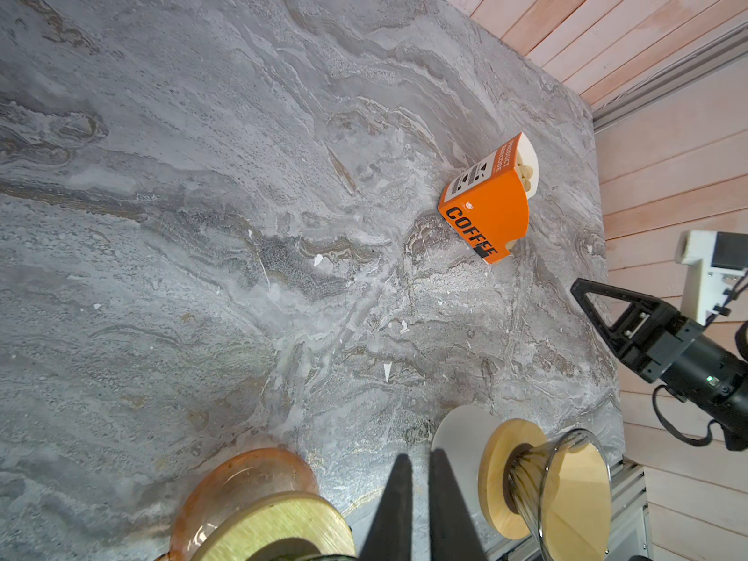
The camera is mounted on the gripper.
Operator: Would the orange filter box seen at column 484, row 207 remain out ahead of the end effector after it moves 70 cm forward? Yes or no?
Robot: No
Operator: I'm trying to aim at the orange filter box — tell me the sideways and up/down shift.
Robot: Right 7.9 cm, up 0.1 cm
